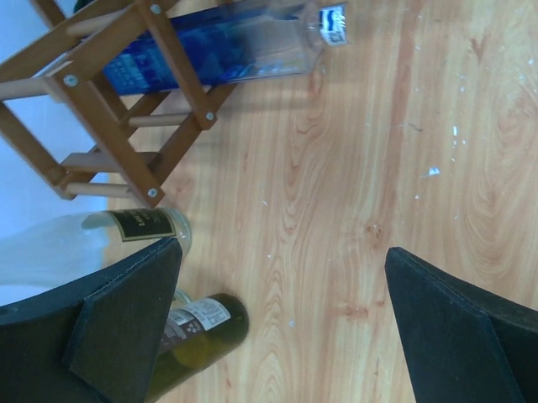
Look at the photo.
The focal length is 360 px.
Panning which way, left or right, would be sensible if you want the brown slat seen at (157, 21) centred in the shot?
Left.
Which way, left or right, would I slide the gripper in a photo edit to move it toward the brown slat?
Left.
